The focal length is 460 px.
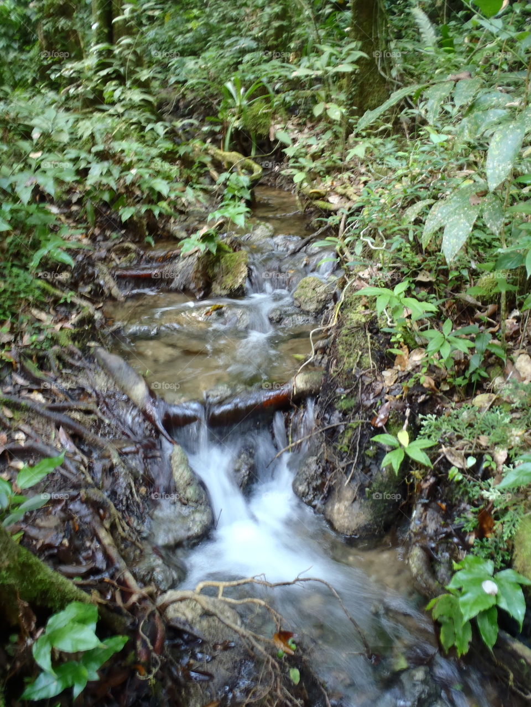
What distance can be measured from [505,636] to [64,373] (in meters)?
3.63

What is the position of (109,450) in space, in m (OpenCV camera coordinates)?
(-1.17, 0.73, 3.47)

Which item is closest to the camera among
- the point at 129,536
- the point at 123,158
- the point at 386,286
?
the point at 129,536

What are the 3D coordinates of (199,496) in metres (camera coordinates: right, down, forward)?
(-0.53, 1.14, 3.69)

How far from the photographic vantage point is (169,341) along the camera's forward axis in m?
4.97

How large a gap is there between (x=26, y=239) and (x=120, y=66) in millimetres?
4269

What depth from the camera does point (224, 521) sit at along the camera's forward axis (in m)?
3.77

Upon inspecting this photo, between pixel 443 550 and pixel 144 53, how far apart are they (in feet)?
35.6

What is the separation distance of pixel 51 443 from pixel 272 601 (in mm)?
1911

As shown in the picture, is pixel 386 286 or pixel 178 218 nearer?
pixel 386 286

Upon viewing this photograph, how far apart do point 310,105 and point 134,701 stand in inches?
340

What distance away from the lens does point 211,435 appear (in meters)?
4.06

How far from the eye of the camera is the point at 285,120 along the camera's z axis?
311 inches

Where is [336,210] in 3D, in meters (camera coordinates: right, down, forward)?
(0.89, -1.79, 5.79)

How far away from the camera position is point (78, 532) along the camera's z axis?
285cm

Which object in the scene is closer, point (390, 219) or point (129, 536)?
point (129, 536)

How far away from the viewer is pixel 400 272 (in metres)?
3.87

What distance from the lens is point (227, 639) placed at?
278cm

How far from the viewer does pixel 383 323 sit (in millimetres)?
3846

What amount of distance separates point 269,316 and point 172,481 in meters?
2.35

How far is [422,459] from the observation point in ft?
9.55

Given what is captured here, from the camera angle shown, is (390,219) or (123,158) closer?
(390,219)

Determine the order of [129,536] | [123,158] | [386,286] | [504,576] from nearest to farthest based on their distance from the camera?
[504,576] → [129,536] → [386,286] → [123,158]
